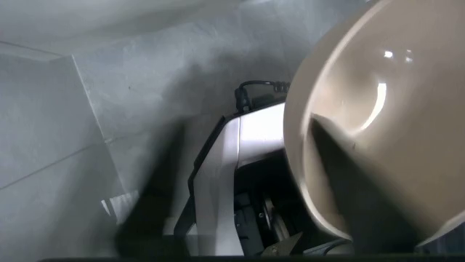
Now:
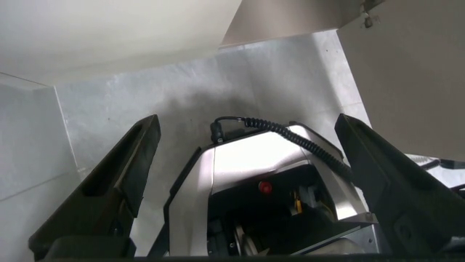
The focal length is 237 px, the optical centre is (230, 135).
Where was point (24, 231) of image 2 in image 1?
[56, 203]
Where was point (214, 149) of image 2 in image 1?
[240, 119]
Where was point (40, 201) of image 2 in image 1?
[69, 174]
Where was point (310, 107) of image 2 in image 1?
hidden
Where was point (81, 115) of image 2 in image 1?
[101, 85]
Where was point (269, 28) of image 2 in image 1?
out of view
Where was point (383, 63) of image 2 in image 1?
out of view
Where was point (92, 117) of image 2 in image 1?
[113, 87]
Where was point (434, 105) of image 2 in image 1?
out of view
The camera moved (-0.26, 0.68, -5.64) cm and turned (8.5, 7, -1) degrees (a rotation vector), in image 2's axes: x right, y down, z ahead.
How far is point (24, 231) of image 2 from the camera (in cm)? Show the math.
Match in image 1: (56, 203)
Lens distortion: small
Without the rotation = (56, 203) rotated by (-8.5, -7, 1) degrees = (-8, 249)
Shift in x = -8 - 24 = -32 px
Pixels from centre = -8 - 230 = -238 px
Depth = (focal length * move right - pixels from centre * move ahead) / shift = (237 * (-0.26) - (-238) * (-5.64)) / (-32) = (-61.62 - 1342.32) / (-32) = -1403.94 / (-32) = 43.9 cm
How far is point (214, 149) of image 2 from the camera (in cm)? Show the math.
Match in image 1: (240, 119)
Lens distortion: small
Without the rotation = (240, 119) rotated by (-8.5, -7, 1) degrees = (211, 154)
Shift in y = 154 - 149 = 5 px, too small to triangulate
Estimated depth ≈ 50.7 cm
